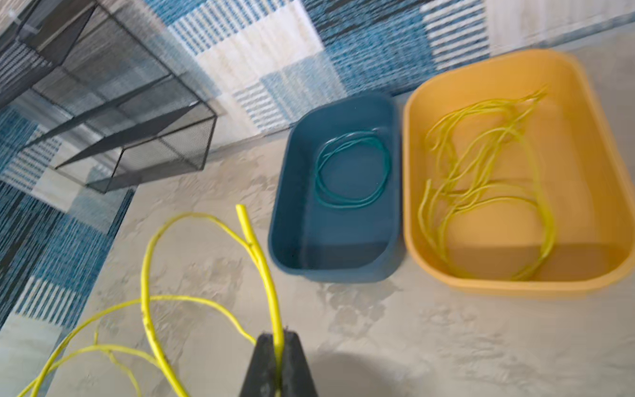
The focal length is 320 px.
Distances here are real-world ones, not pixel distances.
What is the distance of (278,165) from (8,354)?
639 mm

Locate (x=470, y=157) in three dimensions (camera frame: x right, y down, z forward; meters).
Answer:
(0.181, -0.048, 0.412)

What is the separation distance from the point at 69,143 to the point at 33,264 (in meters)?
0.273

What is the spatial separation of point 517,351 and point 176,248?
525 millimetres

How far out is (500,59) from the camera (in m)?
0.381

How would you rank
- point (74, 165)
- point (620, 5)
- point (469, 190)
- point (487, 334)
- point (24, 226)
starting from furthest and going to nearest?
point (74, 165), point (24, 226), point (620, 5), point (469, 190), point (487, 334)

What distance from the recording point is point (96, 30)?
48.7 centimetres

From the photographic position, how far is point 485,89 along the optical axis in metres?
0.411

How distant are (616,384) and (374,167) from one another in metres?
0.293

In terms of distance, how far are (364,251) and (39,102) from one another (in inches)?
27.87

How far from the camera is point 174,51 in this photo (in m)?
0.516

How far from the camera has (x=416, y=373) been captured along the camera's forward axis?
33.7 centimetres

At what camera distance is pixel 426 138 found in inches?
17.05

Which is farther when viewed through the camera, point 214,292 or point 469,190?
point 214,292

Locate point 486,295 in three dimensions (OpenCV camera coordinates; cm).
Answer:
(15.9, 8.6, 34.2)

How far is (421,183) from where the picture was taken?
39.0cm

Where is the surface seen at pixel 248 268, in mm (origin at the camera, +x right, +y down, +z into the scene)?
(-109, 99, 490)

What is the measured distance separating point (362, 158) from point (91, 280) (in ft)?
2.307

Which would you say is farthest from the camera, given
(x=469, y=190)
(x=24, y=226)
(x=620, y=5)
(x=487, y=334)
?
(x=24, y=226)

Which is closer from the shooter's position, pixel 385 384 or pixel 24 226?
pixel 385 384

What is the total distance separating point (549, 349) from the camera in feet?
1.003

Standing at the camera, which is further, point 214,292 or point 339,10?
point 214,292

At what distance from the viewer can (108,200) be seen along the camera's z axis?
0.784 meters
